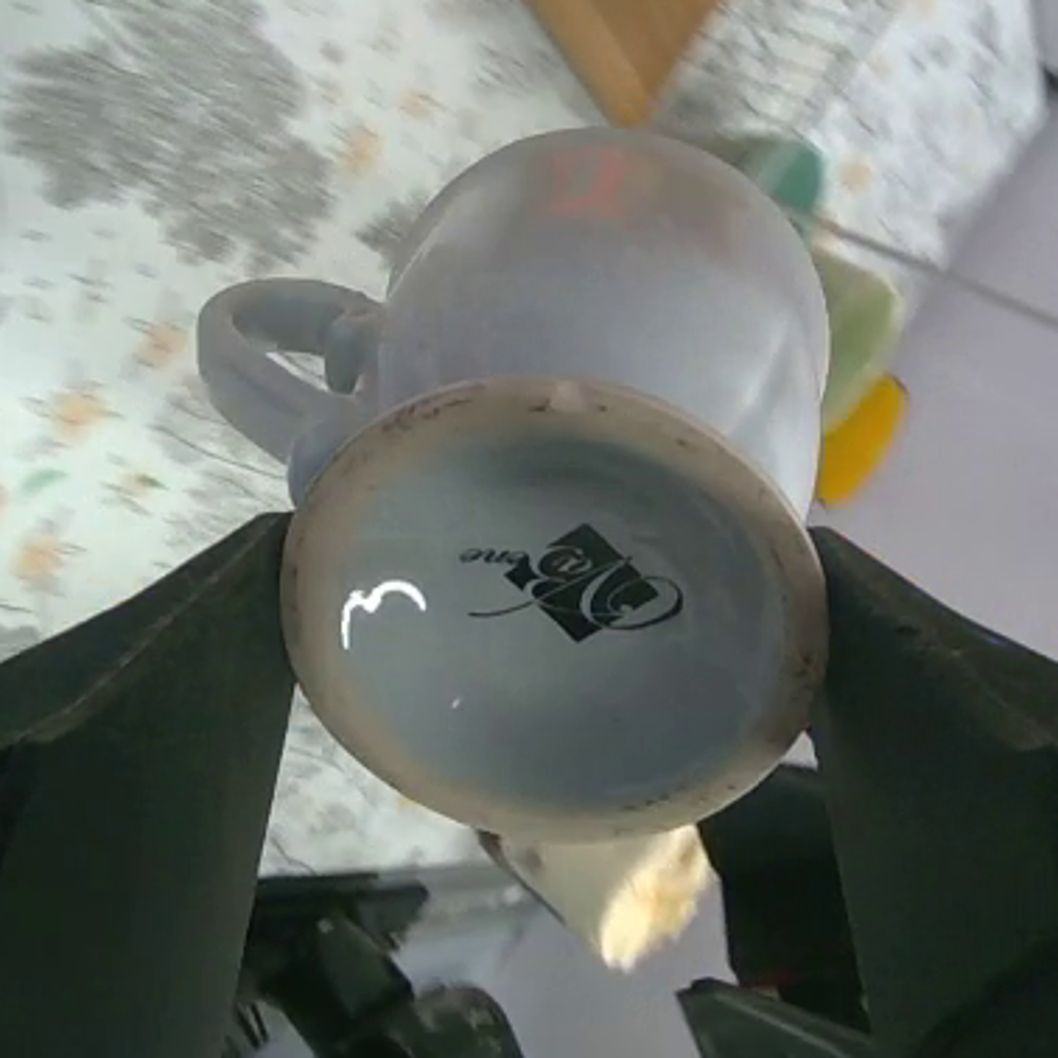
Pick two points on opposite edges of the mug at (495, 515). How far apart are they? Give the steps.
Physical size: about 7.7 cm
Opposite edges: (282, 583), (819, 414)
Size in pixels = sqrt((819 - 282)^2 + (583 - 414)^2) = 563 px
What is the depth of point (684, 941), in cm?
83.0
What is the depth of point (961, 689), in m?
0.087
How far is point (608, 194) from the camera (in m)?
0.155
